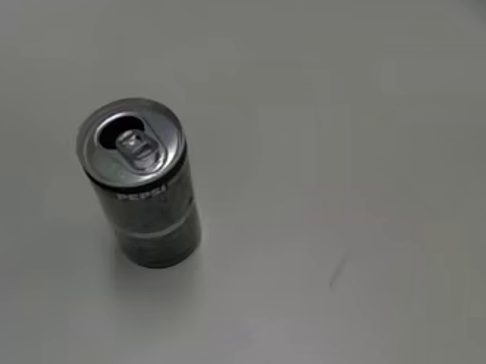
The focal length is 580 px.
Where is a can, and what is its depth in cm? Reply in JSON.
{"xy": [138, 166], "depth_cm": 27.4}
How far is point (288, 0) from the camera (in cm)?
47.0
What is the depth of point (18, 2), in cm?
44.9
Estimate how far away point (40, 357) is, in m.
0.324
